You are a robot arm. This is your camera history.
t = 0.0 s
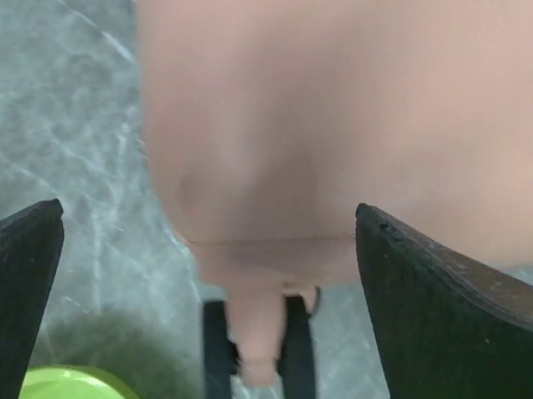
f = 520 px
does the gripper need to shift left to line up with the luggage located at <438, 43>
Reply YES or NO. NO
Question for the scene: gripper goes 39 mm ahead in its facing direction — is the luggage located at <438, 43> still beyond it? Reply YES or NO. YES
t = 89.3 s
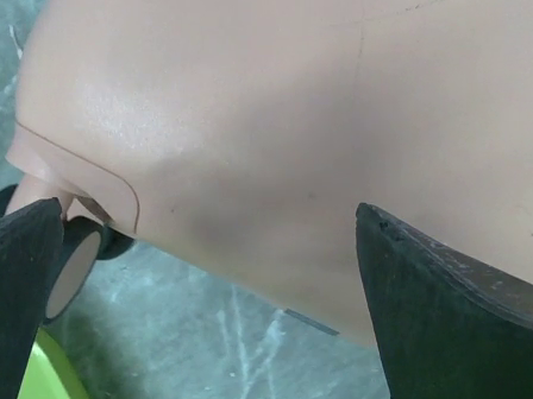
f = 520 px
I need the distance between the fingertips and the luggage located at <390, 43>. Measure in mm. roughly 103 mm
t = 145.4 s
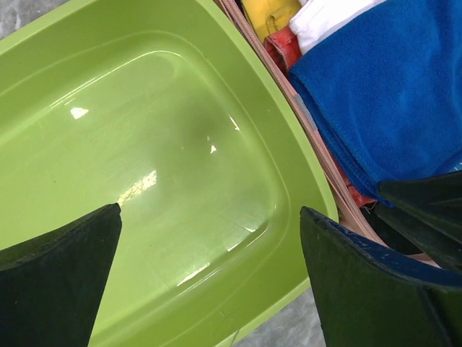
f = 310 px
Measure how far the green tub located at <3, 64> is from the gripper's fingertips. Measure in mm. roughly 194 mm
